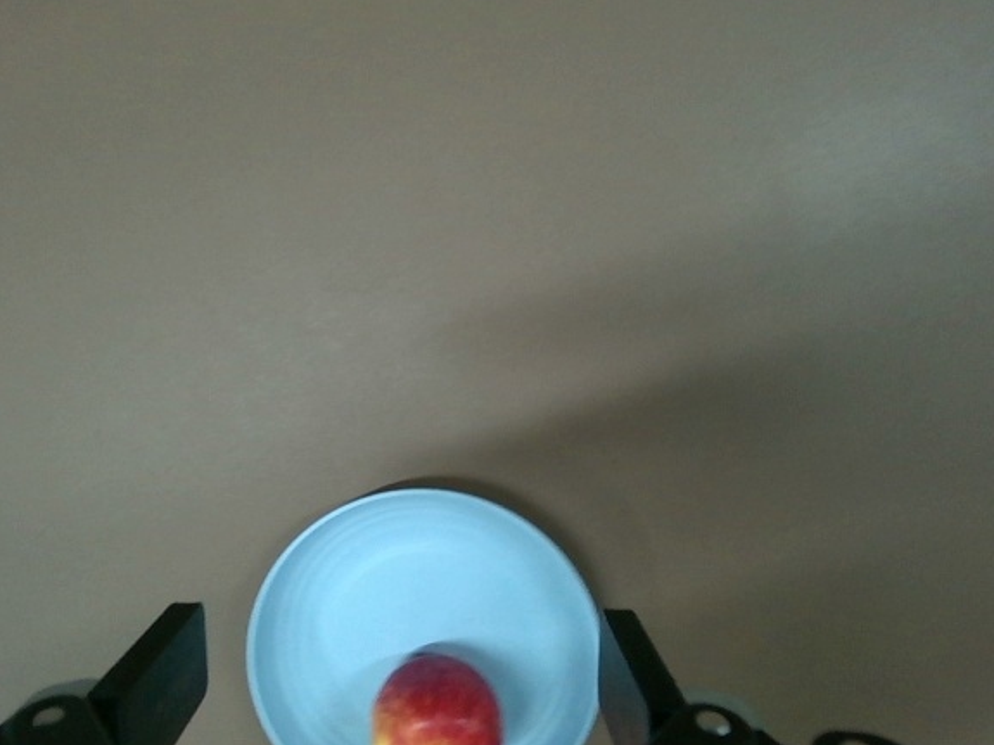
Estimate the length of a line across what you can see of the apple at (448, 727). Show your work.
Physical size ≈ 6.8 cm
Endpoints: (372, 727), (502, 727)
Size in the image = 502 - 372 = 130 px
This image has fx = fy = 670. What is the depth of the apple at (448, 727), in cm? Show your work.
Distance from the camera = focal length × physical size / size in the image = 670 × 6.8 / 130 = 35.0 cm
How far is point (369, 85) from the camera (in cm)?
37.4
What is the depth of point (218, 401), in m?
0.39
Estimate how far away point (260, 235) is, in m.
0.38
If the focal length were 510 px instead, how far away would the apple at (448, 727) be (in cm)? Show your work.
Distance from the camera = focal length × physical size / size in the image = 510 × 6.8 / 130 = 26.7 cm
